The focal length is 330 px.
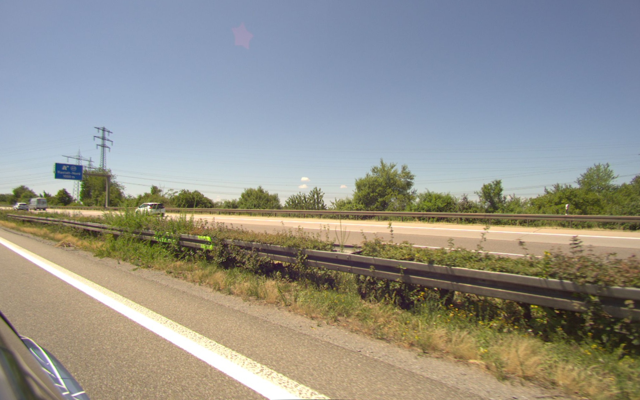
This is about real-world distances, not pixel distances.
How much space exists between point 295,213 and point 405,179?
10.6 metres

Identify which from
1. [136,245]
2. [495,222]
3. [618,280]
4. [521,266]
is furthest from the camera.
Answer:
[495,222]

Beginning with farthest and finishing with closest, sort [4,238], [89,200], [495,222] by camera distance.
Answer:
1. [89,200]
2. [495,222]
3. [4,238]

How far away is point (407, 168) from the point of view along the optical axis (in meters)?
30.3

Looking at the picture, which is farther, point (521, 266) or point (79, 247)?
point (79, 247)

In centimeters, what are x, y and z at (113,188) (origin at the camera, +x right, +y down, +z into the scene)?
(-4586, -219, 7573)

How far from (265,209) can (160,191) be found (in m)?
31.6

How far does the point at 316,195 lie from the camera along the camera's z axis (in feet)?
111

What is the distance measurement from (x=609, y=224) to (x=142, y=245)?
23772 millimetres

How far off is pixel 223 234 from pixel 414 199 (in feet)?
84.6

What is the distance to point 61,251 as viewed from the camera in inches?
409

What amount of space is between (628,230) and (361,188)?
64.5 feet

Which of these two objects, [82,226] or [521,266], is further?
[82,226]

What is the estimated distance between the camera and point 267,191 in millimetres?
44160

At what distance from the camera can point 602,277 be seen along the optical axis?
312 cm

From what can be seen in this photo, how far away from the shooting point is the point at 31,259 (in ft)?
30.9

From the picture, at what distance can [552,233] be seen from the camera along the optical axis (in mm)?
15110

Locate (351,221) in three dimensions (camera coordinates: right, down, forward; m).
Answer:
(2.78, 1.70, 25.35)

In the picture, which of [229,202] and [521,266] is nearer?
[521,266]

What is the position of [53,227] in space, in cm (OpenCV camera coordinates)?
(-1385, 149, 1761)

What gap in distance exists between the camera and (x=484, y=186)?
23.7 m

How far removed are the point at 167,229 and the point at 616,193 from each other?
63.5 metres

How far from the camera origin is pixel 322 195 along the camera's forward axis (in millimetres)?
33743
